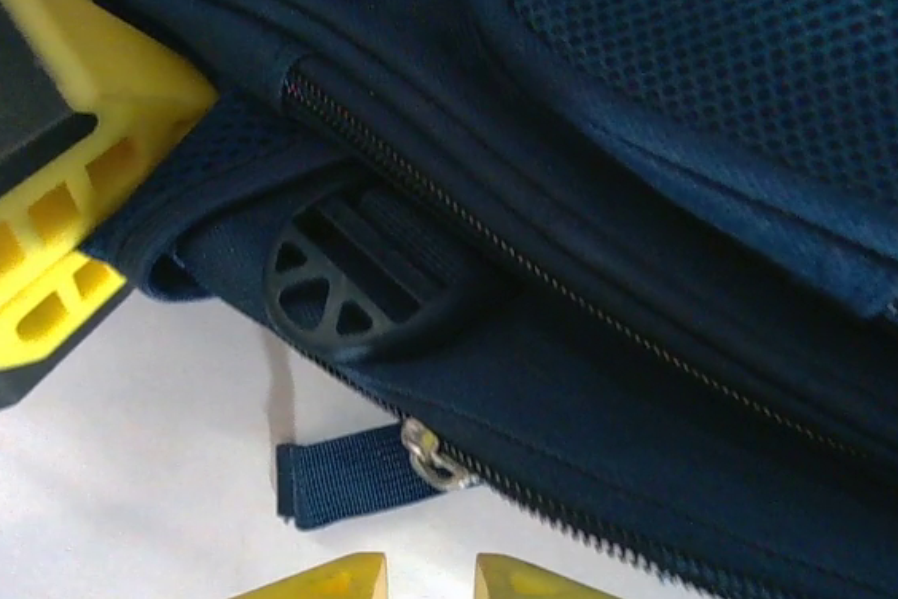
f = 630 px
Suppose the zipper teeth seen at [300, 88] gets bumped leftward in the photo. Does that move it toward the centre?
no
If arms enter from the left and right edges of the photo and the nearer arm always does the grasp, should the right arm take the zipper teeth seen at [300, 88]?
no
